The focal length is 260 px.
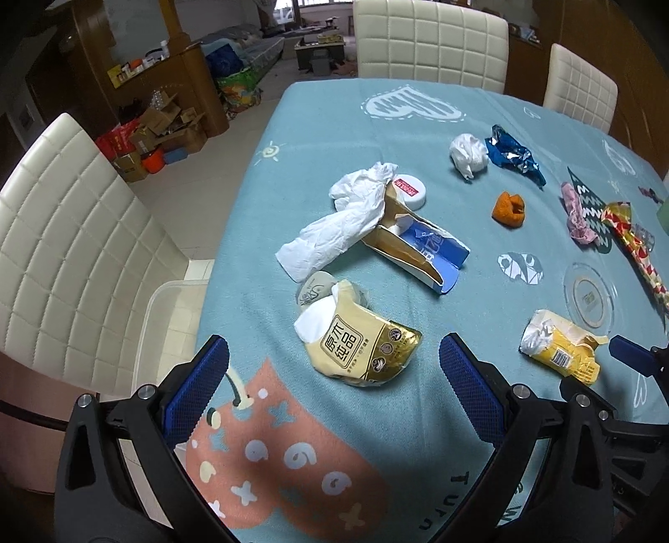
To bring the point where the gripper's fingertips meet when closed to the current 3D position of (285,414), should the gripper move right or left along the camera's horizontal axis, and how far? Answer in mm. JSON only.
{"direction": "left", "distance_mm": 31}

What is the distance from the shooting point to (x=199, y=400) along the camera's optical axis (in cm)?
7.5

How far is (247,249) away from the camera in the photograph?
0.710 ft

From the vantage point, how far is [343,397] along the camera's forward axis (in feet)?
0.489

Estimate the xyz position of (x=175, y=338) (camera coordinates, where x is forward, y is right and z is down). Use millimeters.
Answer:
(472, -347, 154)

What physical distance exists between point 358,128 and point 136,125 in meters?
2.165

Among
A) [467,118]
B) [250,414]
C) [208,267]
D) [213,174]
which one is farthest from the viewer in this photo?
[213,174]

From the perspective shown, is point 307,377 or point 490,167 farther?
point 490,167

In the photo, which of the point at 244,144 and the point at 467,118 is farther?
the point at 244,144

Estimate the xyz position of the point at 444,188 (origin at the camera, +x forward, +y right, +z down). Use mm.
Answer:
(233, 111, -80)

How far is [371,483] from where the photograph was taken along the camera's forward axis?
0.117 m

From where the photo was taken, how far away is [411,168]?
251 millimetres

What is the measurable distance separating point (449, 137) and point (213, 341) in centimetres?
33.8

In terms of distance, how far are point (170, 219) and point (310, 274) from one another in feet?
5.236

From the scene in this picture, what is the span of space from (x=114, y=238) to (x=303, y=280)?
42.5 centimetres

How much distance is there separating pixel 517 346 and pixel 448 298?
0.069 meters

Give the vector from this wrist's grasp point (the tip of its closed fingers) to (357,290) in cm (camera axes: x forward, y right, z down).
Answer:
(3.3, 1.5, -2.0)

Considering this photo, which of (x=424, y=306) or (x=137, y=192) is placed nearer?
(x=424, y=306)

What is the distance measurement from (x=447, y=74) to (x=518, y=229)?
52.0cm

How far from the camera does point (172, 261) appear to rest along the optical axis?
532 millimetres

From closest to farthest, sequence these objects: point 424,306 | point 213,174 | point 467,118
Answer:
point 424,306 < point 467,118 < point 213,174

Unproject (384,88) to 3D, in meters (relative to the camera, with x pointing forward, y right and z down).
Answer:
(0.375, 0.090, -0.322)

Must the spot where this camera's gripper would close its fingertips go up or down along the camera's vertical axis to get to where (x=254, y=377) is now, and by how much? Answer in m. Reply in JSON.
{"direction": "down", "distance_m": 0.040}

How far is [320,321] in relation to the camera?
0.480 ft

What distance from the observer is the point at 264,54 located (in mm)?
2448

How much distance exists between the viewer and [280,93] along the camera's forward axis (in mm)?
2182

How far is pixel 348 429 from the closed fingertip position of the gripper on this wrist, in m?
0.066
